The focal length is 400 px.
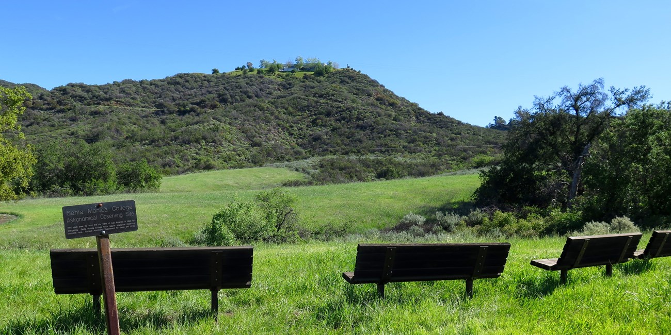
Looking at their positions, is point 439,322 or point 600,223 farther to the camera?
point 600,223

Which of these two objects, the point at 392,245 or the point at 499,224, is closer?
the point at 392,245

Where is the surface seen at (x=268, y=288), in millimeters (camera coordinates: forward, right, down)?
(5570, -935, 1688)

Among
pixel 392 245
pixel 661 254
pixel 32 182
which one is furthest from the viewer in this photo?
pixel 32 182

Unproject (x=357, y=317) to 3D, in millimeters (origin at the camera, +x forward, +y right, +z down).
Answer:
(4371, 239, 1634)

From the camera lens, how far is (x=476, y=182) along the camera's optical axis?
4022 centimetres

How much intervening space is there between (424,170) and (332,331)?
207 ft

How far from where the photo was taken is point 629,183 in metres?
17.5

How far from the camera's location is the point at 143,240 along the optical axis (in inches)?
835

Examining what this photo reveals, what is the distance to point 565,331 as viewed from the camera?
388 cm

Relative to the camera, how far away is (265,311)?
4.65 metres

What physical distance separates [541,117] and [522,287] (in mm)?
25238

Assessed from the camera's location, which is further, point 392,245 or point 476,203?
point 476,203

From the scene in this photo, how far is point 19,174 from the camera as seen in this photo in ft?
65.8

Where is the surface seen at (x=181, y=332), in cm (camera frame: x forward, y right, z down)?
(385, -147, 158)

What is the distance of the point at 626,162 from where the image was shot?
17625 millimetres

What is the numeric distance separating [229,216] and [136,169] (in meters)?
35.2

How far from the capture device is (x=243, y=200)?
66.8 feet

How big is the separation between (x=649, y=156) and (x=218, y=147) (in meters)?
67.6

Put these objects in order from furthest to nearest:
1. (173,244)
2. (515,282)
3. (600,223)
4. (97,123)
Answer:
(97,123), (173,244), (600,223), (515,282)

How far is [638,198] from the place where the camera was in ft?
58.0

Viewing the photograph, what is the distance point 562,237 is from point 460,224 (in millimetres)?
11205

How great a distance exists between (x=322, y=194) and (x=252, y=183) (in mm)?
15977
